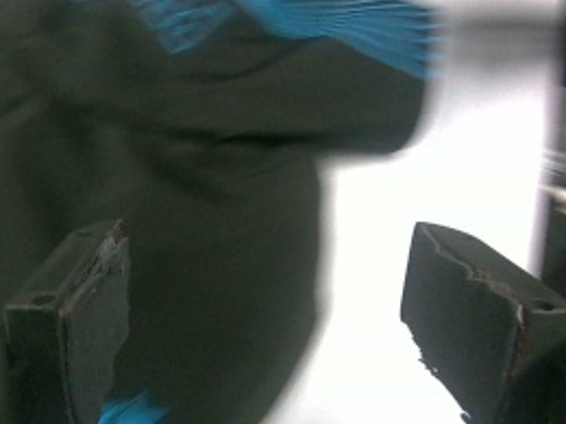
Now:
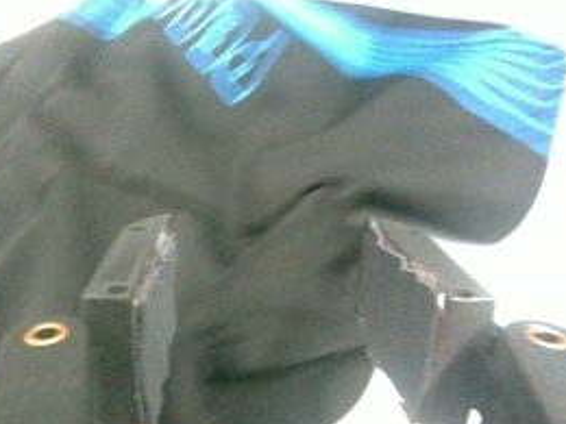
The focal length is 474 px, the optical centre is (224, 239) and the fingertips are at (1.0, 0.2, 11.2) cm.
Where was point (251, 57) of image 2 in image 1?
[195, 19]
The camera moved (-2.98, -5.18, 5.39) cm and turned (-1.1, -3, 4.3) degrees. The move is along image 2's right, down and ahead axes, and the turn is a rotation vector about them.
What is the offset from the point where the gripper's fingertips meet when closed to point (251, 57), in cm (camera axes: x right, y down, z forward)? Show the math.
Match in image 1: (195, 19)
Lens distortion: small
With the camera's turn undone = (195, 19) rotated by (1.1, 3, -4.3) degrees = (203, 10)
Parallax in x = 203 − 251 = -48 px
Pixels from centre = 203 − 224 = -21 px
Depth = (focal length × move right − pixels from centre × move ahead) ÷ parallax = (474 × (-2.98) − (-21) × 5.39) ÷ (-48) = (-1412.52 − (-113.19)) ÷ (-48) = -1299.33 ÷ (-48) = 27.1 cm
Right of the camera = (x − centre x) × depth ÷ focal length = (251 − 224) × 27.1 ÷ 474 = 1.5 cm
Down from the camera = (y − centre y) × depth ÷ focal length = (57 − 239) × 27.1 ÷ 474 = -10.4 cm
Offset = (right, down, depth) − fingertips = (1.5, -10.4, 27.1) − (1.0, 0.2, 11.2) = (0.5, -10.6, 15.9) cm
Between the fingers? no
